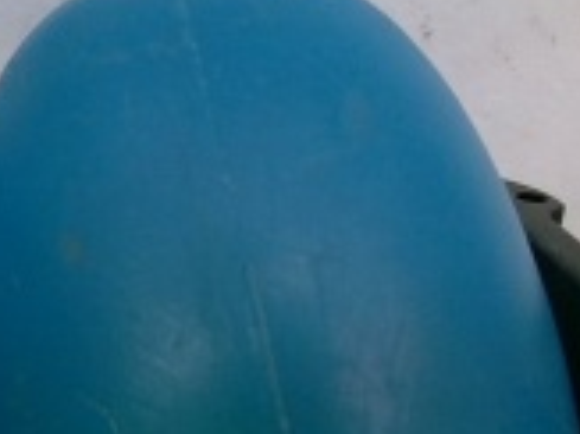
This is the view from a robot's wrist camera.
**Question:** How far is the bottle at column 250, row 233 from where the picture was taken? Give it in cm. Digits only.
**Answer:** 7.3

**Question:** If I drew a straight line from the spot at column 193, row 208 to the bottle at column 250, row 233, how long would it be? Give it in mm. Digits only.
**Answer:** 6

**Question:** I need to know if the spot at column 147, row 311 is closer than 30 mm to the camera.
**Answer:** no

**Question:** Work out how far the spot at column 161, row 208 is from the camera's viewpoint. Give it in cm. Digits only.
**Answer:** 7.3

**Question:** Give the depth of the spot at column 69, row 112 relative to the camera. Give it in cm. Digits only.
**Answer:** 7.9

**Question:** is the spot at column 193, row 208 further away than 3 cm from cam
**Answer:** yes

